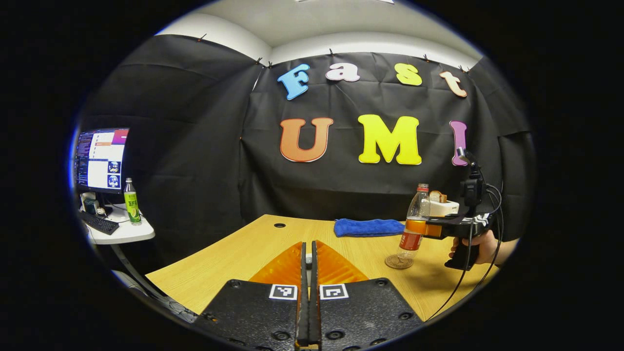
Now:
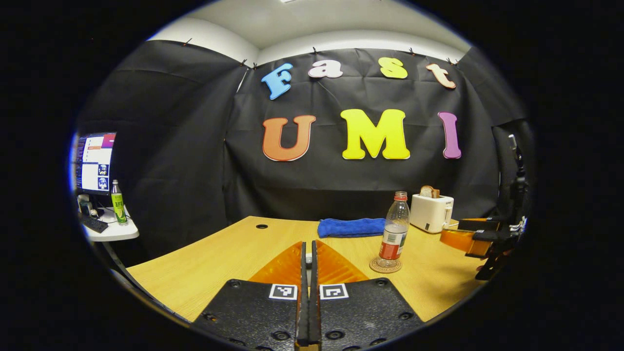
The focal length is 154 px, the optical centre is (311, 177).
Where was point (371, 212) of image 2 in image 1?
[385, 213]
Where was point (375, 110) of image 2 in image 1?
[391, 117]
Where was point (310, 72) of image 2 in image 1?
[327, 74]
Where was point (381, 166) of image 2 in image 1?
[394, 171]
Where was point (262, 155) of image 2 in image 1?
[279, 155]
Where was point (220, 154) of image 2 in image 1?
[236, 152]
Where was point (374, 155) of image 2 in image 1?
[388, 160]
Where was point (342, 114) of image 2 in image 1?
[359, 119]
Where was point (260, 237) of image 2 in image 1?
[278, 236]
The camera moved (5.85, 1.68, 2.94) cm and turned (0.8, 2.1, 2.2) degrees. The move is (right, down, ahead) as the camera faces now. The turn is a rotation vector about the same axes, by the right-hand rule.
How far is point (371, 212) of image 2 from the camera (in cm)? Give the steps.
Same point in image 1: (385, 213)
Lens distortion: too large to triangulate
Depth ~ 67.1 cm
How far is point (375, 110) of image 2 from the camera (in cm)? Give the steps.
Same point in image 1: (391, 117)
Lens distortion: too large to triangulate
Depth ~ 69.8 cm
